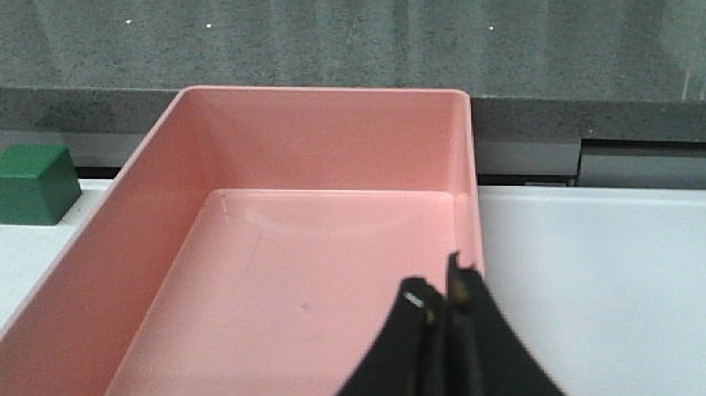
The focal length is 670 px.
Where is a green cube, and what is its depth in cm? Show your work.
Position in the image: (41, 189)
Edge pixels: (40, 145), (40, 224)
Apparent span = 224 - 145 = 79 px
Actual span ≈ 6.7 cm
Distance from the camera = focal length × actual span / apparent span = 670 × 6.7 / 79 = 56.8 cm
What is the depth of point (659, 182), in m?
0.628
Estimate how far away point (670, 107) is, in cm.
57.8
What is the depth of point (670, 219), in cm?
58.2
